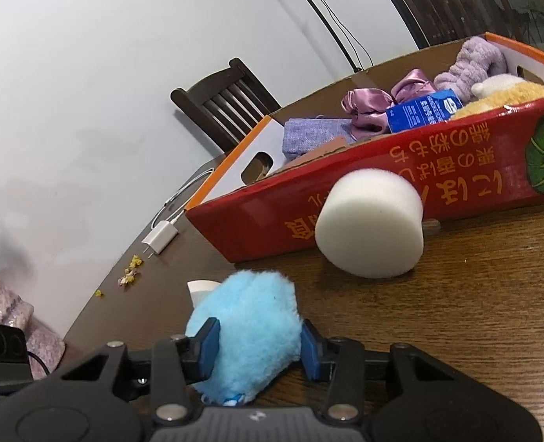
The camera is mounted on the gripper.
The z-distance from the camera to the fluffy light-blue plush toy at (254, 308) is 14 cm.
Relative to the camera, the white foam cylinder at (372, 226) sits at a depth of 14 cm.
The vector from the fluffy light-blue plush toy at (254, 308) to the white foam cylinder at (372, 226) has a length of 7 cm.
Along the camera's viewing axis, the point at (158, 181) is 73 cm out.
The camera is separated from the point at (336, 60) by 159 cm.
